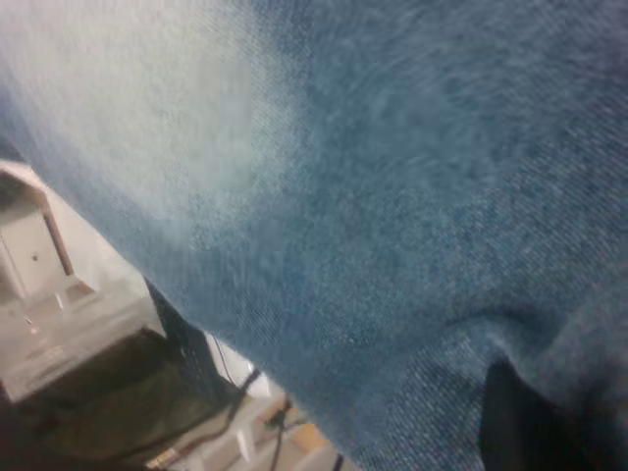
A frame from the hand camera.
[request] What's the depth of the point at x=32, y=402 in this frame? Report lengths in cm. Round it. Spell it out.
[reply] one hundred three centimetres
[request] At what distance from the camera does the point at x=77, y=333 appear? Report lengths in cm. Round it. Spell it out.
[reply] one hundred twenty-three centimetres
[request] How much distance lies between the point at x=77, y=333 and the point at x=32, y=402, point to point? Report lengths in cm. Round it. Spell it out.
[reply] twenty-two centimetres
